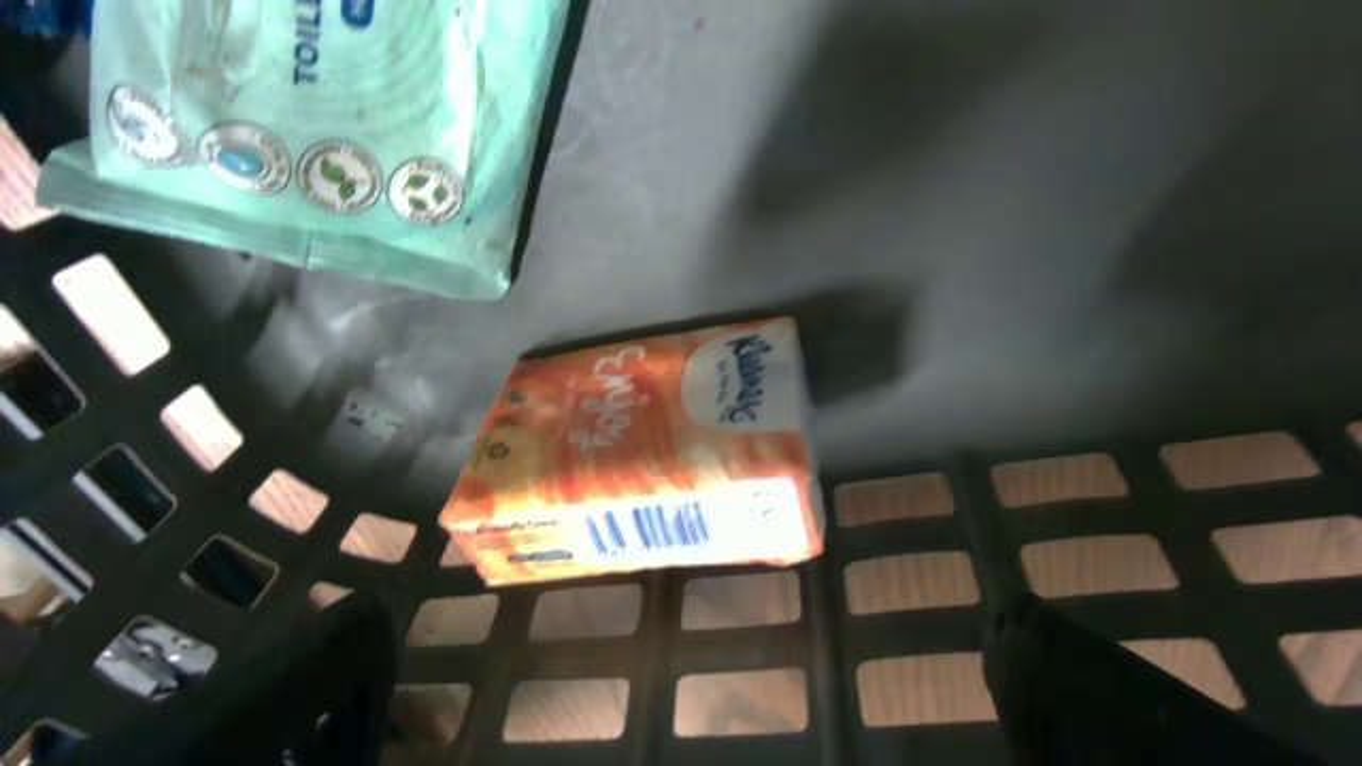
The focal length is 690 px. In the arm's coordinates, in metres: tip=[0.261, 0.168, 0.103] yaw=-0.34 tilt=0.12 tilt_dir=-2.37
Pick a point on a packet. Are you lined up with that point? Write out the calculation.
Packet: pixel (641, 469)
Where the gripper would land: (698, 402)
Error right in the image ≈ -0.010 m
Error up in the image ≈ -0.008 m
Image right, in the arm's axes = (cos(yaw), sin(yaw)) = (cos(-0.34), sin(-0.34)) = (0.943, -0.333)
Image up, in the arm's axes = (-sin(yaw), cos(yaw)) = (0.333, 0.943)
Move = error right × image right + error up × image up = -0.010 × (0.943, -0.333) + (-0.008) × (0.333, 0.943) = (-0.012, -0.004) m
New position = tip + move = (0.261, 0.168) + (-0.012, -0.004) = (0.249, 0.164) m
Distance to move = √((-0.012)² + (-0.004)²) = 0.013 m
Lined up (within 0.02 m)? 0.013 < 0.02, so yes
